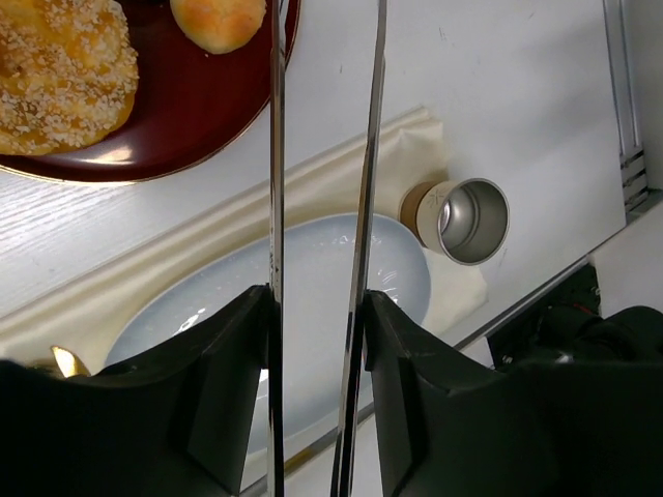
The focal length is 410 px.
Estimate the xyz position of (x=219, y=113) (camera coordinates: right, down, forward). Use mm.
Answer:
(-91, -113, 328)

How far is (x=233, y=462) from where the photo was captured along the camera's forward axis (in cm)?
10.4

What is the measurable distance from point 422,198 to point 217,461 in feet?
1.099

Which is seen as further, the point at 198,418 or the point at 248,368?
the point at 248,368

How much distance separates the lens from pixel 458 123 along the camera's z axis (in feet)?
1.406

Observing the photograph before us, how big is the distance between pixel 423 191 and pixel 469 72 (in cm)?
14.0

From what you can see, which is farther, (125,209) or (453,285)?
(453,285)

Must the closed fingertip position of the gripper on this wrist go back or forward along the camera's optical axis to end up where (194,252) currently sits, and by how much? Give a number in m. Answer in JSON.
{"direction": "forward", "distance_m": 0.192}

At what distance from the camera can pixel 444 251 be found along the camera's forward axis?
354 mm

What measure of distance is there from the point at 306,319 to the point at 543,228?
1.087ft

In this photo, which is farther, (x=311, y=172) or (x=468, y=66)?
(x=468, y=66)

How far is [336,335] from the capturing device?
0.412 metres

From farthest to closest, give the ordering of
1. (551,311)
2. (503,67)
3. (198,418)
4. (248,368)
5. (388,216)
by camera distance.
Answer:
(551,311), (503,67), (388,216), (248,368), (198,418)

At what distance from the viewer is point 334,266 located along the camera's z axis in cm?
39.4

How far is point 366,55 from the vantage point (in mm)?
372

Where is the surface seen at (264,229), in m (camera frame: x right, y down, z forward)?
(-0.059, -0.020, 0.359)

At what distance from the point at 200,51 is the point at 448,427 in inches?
13.31

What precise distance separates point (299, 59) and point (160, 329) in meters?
0.258

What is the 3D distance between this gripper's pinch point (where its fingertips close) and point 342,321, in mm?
268

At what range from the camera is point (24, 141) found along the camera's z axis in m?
0.224

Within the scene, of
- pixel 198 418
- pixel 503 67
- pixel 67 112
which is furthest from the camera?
pixel 503 67

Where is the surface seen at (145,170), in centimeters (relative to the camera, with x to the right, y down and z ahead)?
(-14.3, -6.3, 31.1)

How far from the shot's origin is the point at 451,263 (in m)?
0.454

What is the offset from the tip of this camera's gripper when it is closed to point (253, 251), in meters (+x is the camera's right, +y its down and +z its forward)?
(-0.060, -0.018, 0.193)

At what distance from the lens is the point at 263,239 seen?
338 mm

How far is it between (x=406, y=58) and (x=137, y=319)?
0.334 m

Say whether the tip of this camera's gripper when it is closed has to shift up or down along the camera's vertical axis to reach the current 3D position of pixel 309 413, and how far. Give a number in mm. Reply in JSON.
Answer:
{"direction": "down", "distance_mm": 149}
